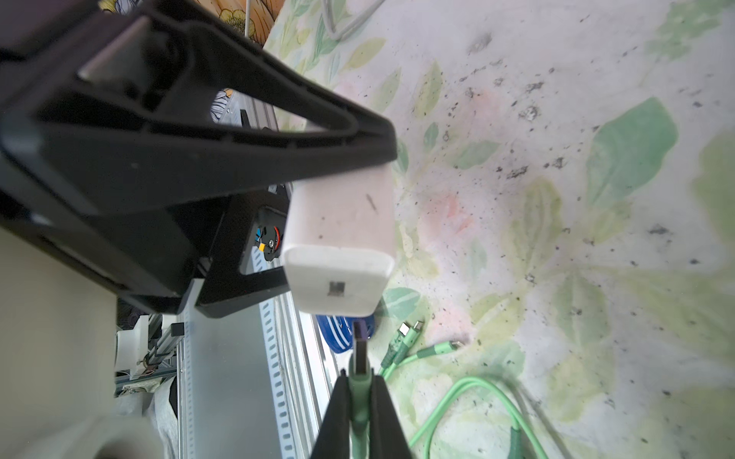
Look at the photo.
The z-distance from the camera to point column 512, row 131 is 6.8 inches.
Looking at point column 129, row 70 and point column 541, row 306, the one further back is point column 541, row 306.
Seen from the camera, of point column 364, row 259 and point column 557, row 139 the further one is point column 557, row 139.
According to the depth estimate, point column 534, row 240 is 6.2 inches from the camera.
